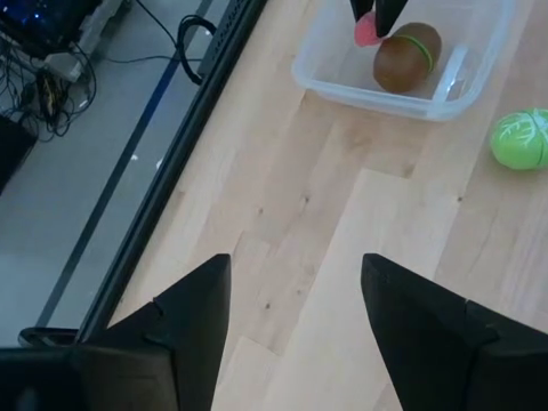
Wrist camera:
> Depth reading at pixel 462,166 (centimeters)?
About 32.6 cm
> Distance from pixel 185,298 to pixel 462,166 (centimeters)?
About 31.6 cm
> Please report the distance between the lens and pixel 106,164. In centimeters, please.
About 176.1 cm
